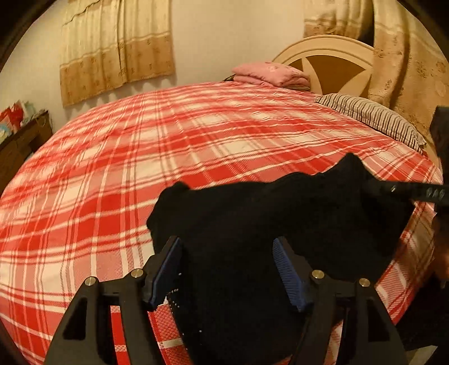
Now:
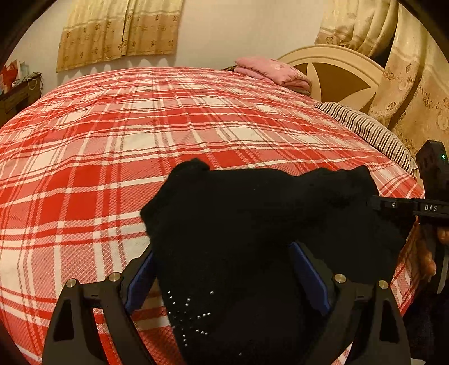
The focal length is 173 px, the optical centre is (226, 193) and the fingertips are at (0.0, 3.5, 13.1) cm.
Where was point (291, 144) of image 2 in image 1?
[282, 147]
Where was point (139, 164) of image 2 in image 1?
[150, 188]
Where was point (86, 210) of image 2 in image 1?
[113, 227]
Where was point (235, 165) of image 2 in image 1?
[226, 177]
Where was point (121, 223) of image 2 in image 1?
[139, 233]
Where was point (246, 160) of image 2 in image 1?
[236, 172]
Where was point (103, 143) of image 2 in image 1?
[120, 174]
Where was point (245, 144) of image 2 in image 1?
[236, 157]
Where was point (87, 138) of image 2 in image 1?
[106, 171]
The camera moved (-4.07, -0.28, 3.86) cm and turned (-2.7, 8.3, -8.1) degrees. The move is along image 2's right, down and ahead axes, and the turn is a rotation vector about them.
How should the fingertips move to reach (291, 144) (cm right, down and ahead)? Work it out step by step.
In image 1: (282, 147)
Lens distortion: small
Corrected for the turn = (282, 147) rotated by (2.7, -8.3, 8.1) degrees = (262, 147)
Shift in x = 262 - 291 = -29 px
Pixels from centre = 262 - 226 = 36 px
Depth = (focal length × move right - pixels from centre × move ahead) / shift = (173 × (-4.07) - 36 × 3.86) / (-29) = (-704.11 - 138.96) / (-29) = -843.07 / (-29) = 29.1 cm
Right of the camera ≈ 11.8 cm
Down from the camera ≈ -9.0 cm
From the fingertips = (right, down, depth) - fingertips = (11.8, -9.0, 29.1) - (0.0, 3.5, 13.1) = (11.8, -12.5, 16.0) cm
Between the fingers? no
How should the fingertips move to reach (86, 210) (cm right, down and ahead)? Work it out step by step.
In image 1: (113, 227)
Lens distortion: too large to triangulate
Depth by eye ≈ 11.3 cm
Right of the camera ≈ -12.0 cm
Down from the camera ≈ 1.4 cm
From the fingertips = (right, down, depth) - fingertips = (-12.0, 1.4, 11.3) - (0.0, 3.5, 13.1) = (-12.0, -2.1, -1.8) cm
Between the fingers? no
